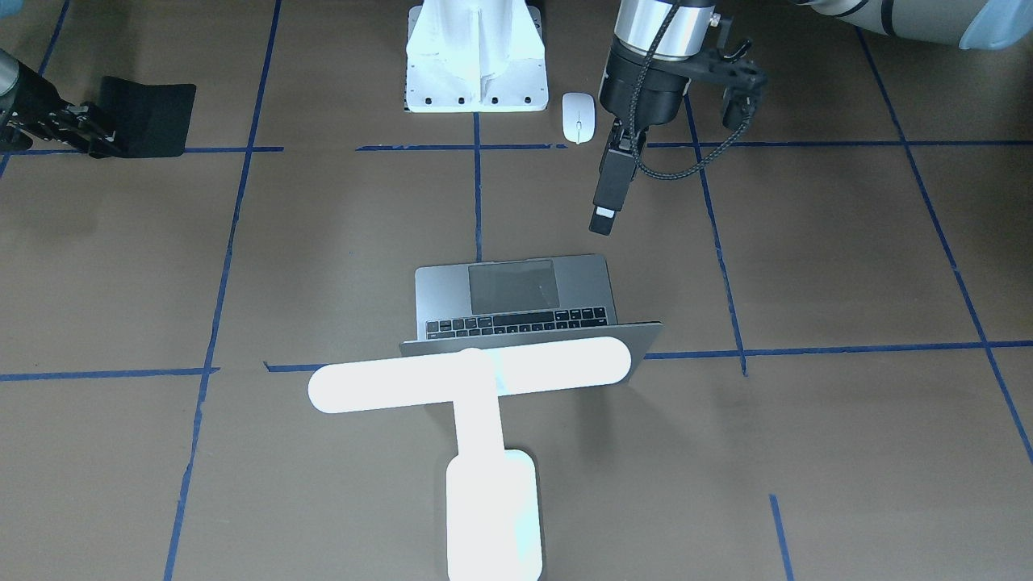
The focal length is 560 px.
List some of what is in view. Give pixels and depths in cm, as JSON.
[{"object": "grey laptop", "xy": [464, 307], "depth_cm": 86.0}, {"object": "white desk lamp", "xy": [495, 494], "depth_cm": 43.5}]
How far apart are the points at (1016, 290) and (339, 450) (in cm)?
111.1
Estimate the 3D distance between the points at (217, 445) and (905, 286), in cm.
108.8
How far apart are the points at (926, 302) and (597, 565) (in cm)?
68.4
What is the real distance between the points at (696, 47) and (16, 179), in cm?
108.4
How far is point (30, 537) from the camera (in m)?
0.72
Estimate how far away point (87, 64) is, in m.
1.03
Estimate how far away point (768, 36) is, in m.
1.14
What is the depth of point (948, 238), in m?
0.97
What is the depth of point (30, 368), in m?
0.81
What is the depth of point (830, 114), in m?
1.07
